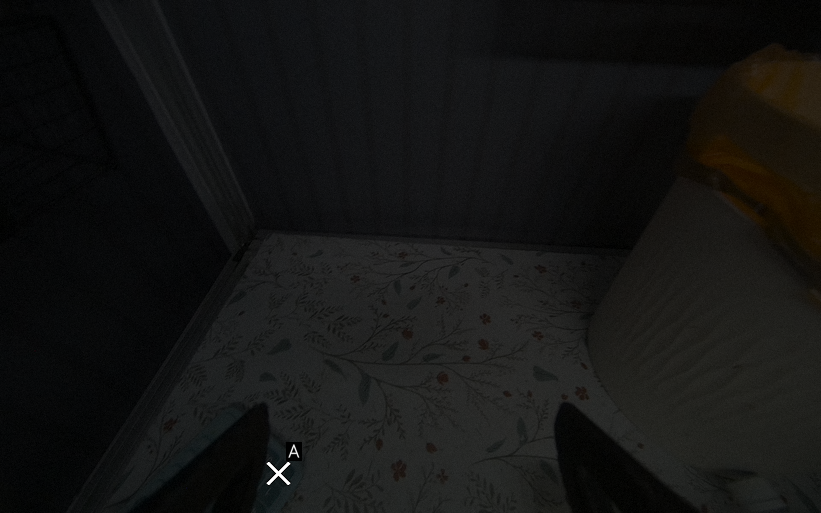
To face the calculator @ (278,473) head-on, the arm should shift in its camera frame down.
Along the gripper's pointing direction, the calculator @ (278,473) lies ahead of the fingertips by 10.5 centimetres.
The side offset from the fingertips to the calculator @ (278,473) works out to 12.9 centimetres to the left.
